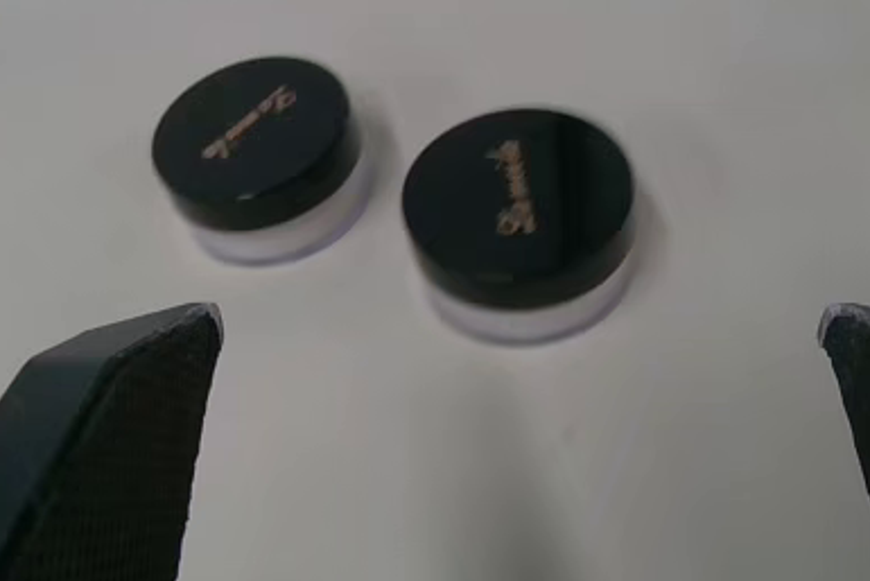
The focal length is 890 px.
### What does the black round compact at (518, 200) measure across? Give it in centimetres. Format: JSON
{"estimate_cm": 4.8}

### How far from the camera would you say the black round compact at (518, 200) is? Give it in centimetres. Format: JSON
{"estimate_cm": 19.3}

